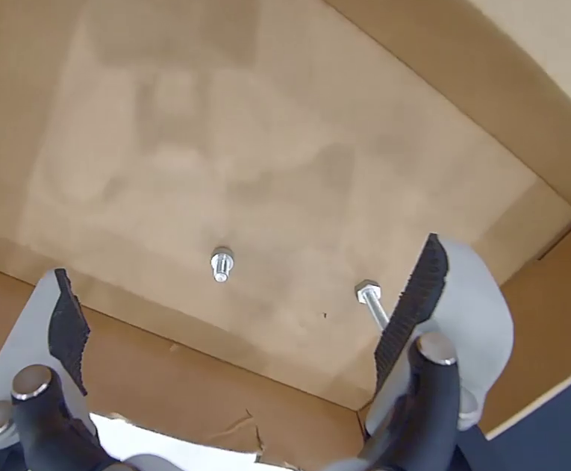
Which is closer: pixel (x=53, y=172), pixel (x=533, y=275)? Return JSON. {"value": "pixel (x=53, y=172)"}
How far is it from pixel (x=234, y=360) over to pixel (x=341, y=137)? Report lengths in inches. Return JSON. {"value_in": 6.3}
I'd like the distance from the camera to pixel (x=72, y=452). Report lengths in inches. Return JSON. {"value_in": 2.4}
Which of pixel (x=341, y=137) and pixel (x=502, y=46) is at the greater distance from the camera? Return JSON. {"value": "pixel (x=341, y=137)"}
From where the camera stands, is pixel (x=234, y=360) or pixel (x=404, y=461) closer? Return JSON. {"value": "pixel (x=404, y=461)"}
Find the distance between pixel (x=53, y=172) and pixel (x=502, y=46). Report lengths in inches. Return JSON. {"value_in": 7.5}
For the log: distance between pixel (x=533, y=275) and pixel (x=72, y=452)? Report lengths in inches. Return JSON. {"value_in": 9.6}
